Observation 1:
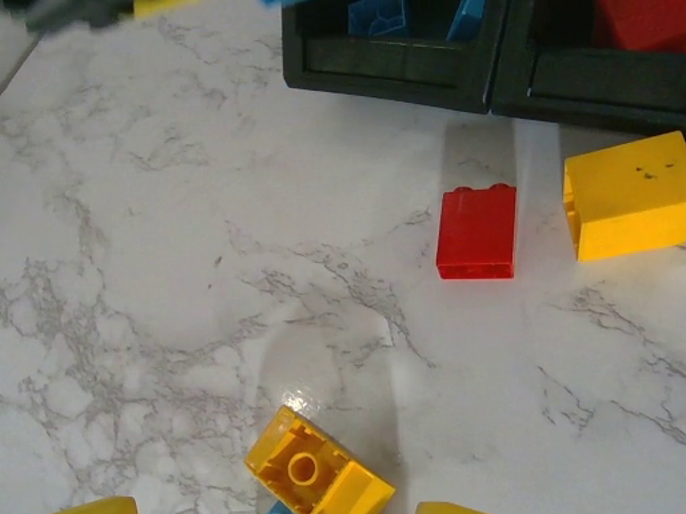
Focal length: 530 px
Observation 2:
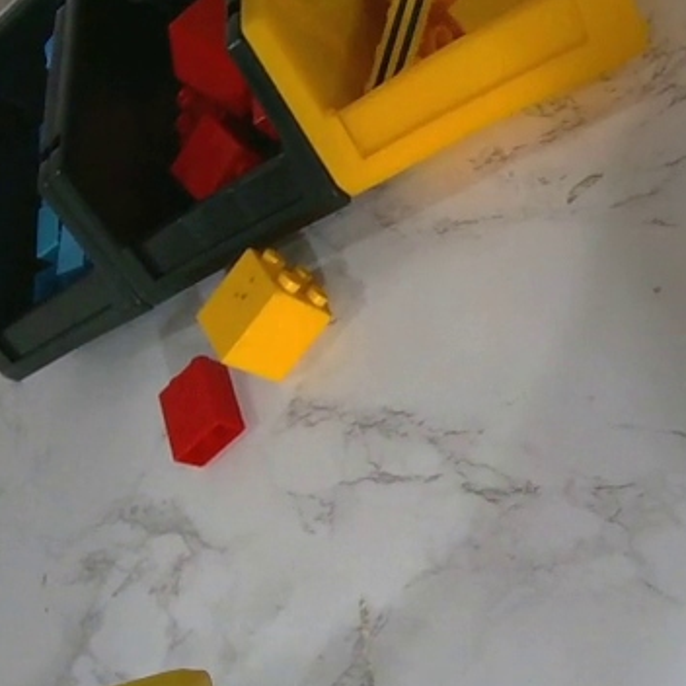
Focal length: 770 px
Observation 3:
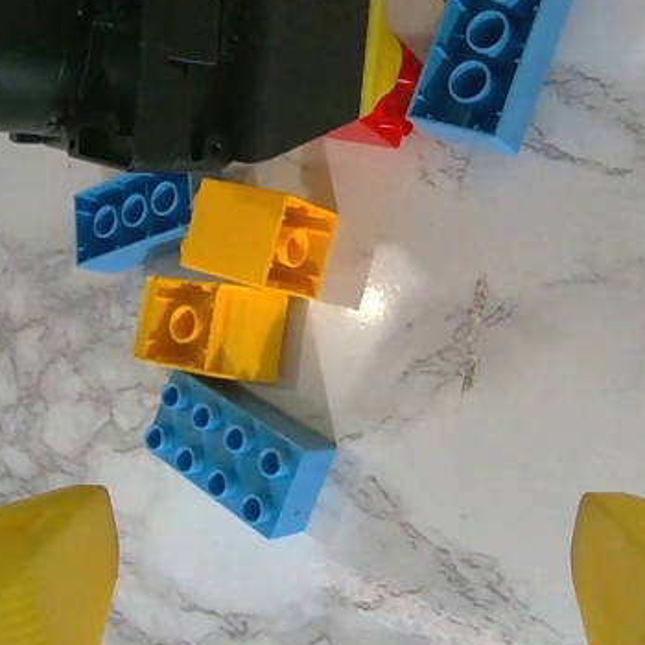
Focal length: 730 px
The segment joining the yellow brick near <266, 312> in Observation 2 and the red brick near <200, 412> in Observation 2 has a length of 62mm.
